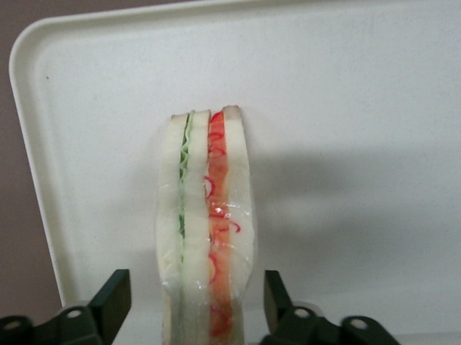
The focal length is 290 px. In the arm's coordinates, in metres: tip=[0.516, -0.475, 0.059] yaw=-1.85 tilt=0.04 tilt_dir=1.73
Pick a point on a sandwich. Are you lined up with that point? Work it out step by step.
Sandwich: at (204, 227)
Where the gripper would land: (199, 279)
Error right in the image ≈ 0.005 m
Error up in the image ≈ 0.038 m
Image right, in the arm's axes = (cos(yaw), sin(yaw)) = (cos(-1.85), sin(-1.85)) = (-0.276, -0.961)
Image up, in the arm's axes = (-sin(yaw), cos(yaw)) = (0.961, -0.276)
Move = error right × image right + error up × image up = 0.005 × (-0.276, -0.961) + 0.038 × (0.961, -0.276) = (0.035, -0.015) m
Goal = tip + move = (0.516, -0.475) + (0.035, -0.015) = (0.551, -0.490) m
Length of the move = √(0.035² + (-0.015)²) = 0.038 m
Lined up (within 0.02 m)? 0.038 ≥ 0.02, so no
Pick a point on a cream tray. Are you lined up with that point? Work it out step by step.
Cream tray: at (354, 113)
Where the gripper would land: (199, 279)
Error right in the image ≈ 0.100 m
Error up in the image ≈ 0.092 m
Image right, in the arm's axes = (cos(yaw), sin(yaw)) = (cos(-1.85), sin(-1.85)) = (-0.276, -0.961)
Image up, in the arm's axes = (-sin(yaw), cos(yaw)) = (0.961, -0.276)
Move = error right × image right + error up × image up = 0.100 × (-0.276, -0.961) + 0.092 × (0.961, -0.276) = (0.061, -0.121) m
Goal = tip + move = (0.516, -0.475) + (0.061, -0.121) = (0.577, -0.596) m
Length of the move = √(0.061² + (-0.121)²) = 0.136 m
Lined up (within 0.02 m)? 0.136 ≥ 0.02, so no
